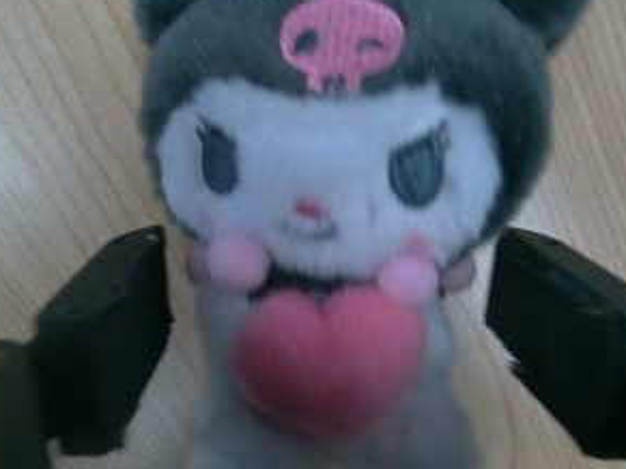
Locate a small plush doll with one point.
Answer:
(321,237)

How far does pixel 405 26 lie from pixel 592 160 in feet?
0.258

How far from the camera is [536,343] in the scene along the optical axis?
0.081 m

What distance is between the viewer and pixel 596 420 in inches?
2.71

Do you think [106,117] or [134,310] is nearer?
[134,310]

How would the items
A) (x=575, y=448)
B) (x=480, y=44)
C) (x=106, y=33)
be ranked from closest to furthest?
(x=480, y=44) < (x=106, y=33) < (x=575, y=448)

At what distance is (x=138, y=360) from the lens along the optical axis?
7.9 cm

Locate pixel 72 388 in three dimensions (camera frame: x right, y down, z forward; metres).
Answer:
(-0.034, 0.022, 0.065)

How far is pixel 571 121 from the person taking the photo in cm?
12.1

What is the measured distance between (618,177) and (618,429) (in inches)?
3.07

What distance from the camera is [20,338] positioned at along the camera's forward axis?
12.0 cm

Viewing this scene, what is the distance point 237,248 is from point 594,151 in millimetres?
100

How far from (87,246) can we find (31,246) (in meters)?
0.015

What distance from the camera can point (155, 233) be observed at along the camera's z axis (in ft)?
0.302

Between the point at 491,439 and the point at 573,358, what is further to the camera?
the point at 491,439

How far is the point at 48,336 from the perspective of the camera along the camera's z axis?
6.2 centimetres

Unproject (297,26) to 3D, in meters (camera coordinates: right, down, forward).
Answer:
(-0.002, -0.031, 0.070)

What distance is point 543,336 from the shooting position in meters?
0.079
